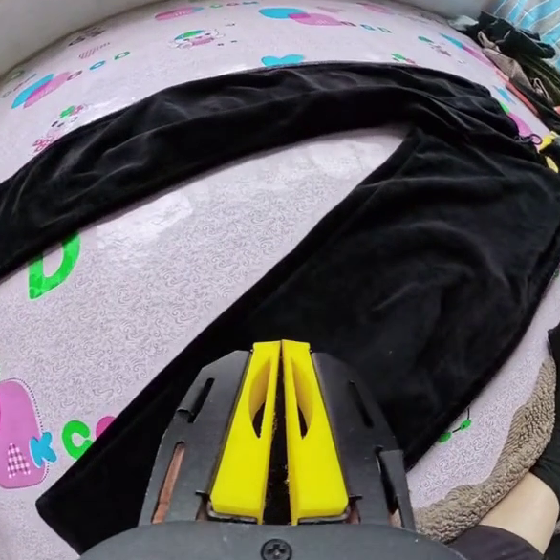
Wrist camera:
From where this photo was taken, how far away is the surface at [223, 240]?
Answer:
Approximately 25.0 centimetres.
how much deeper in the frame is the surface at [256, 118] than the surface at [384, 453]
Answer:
The surface at [256, 118] is 22.7 centimetres farther back.
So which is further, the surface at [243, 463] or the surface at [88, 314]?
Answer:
Probably the surface at [88, 314].
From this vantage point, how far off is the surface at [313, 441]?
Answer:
6.9 centimetres from the camera.
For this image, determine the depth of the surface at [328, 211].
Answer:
27.2 centimetres or so.
